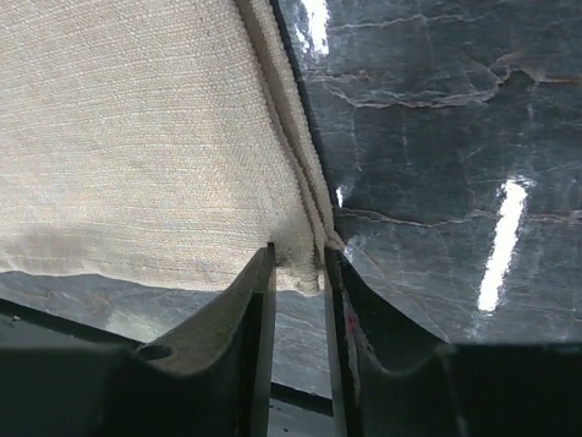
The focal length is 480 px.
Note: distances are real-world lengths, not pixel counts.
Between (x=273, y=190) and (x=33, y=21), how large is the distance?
0.081 m

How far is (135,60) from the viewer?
0.414ft

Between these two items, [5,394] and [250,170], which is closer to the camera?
[5,394]

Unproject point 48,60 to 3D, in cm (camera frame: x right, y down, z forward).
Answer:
(-7.1, -4.6, 13.8)

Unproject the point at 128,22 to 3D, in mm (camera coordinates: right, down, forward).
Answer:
(-41, -49, 119)

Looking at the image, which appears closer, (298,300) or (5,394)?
(5,394)

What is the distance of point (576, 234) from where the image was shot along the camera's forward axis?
4.69 inches

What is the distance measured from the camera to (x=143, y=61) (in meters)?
0.125

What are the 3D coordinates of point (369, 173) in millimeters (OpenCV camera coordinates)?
(22, -12, 129)

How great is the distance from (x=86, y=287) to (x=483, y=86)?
224 millimetres

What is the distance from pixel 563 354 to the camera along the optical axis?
3.4 centimetres

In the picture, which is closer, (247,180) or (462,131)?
(462,131)

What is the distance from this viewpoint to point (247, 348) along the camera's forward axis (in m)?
0.096

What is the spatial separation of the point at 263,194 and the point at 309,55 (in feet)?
0.149

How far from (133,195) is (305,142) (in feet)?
0.234

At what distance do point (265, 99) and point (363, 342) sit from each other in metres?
0.066

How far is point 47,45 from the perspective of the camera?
135mm

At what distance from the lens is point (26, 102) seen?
15.6 centimetres

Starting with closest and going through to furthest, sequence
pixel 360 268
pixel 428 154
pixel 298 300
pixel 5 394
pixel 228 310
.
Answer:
1. pixel 5 394
2. pixel 228 310
3. pixel 428 154
4. pixel 360 268
5. pixel 298 300

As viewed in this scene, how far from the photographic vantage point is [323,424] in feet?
0.879

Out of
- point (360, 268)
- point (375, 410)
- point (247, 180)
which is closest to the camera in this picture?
point (375, 410)

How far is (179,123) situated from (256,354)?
6.8 cm

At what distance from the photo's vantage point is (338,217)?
147 mm
